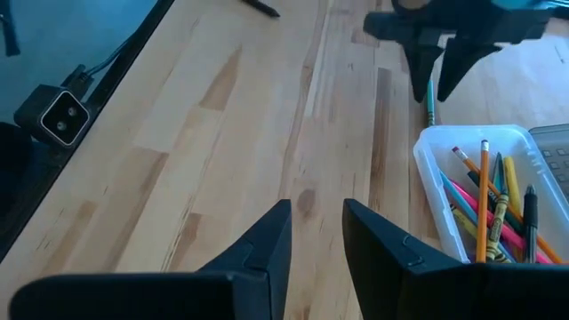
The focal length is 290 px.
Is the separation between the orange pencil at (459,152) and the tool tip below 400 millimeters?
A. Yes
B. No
A.
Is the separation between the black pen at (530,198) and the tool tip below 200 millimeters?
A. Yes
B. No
B.
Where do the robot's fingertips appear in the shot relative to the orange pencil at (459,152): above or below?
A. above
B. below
B.
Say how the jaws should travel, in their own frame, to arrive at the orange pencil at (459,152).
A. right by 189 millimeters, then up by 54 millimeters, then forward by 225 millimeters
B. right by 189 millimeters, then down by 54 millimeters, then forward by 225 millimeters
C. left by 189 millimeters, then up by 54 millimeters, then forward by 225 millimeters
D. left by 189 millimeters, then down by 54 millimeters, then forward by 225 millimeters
B.
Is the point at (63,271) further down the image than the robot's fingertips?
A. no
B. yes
B.
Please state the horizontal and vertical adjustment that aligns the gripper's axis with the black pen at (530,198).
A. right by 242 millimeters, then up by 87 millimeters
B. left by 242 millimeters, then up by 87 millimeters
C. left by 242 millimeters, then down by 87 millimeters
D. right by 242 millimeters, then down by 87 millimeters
D.
